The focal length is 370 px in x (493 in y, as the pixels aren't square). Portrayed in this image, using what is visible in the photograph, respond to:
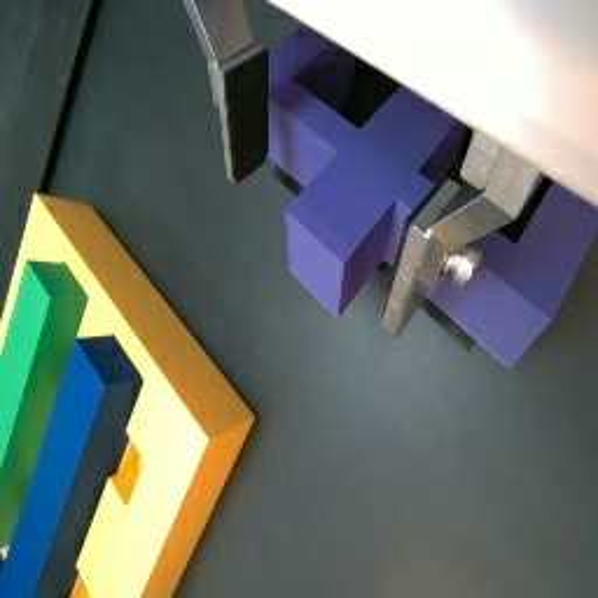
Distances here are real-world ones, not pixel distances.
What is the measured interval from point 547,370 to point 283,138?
0.159m

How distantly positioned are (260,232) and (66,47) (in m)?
0.255

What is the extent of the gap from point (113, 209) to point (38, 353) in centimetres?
12.3

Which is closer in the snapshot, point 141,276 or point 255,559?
point 255,559

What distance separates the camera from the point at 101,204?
1.137 ft

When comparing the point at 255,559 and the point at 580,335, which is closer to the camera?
the point at 580,335

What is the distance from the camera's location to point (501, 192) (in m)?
0.092

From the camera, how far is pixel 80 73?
0.363 m

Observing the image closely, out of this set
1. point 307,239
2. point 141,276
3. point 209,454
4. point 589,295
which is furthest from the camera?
point 141,276

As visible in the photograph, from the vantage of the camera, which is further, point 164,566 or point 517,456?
point 164,566

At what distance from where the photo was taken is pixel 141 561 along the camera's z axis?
0.796 ft

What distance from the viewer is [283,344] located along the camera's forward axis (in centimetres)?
25.4

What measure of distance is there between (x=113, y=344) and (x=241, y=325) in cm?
8.9

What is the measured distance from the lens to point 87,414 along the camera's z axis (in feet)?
0.745

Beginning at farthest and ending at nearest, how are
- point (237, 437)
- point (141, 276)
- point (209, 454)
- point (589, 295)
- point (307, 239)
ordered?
point (141, 276), point (237, 437), point (209, 454), point (589, 295), point (307, 239)

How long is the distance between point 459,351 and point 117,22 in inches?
14.12

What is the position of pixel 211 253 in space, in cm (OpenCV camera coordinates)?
(-6.2, -2.8, 28.4)

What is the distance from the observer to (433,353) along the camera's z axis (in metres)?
0.208

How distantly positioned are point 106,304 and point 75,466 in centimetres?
8.2

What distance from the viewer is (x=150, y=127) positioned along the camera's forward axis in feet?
1.035

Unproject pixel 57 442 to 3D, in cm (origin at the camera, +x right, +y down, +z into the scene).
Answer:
(-15.7, 7.1, 24.2)

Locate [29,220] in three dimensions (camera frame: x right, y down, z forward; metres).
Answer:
(-0.223, -0.052, 0.308)

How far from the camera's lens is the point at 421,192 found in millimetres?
146
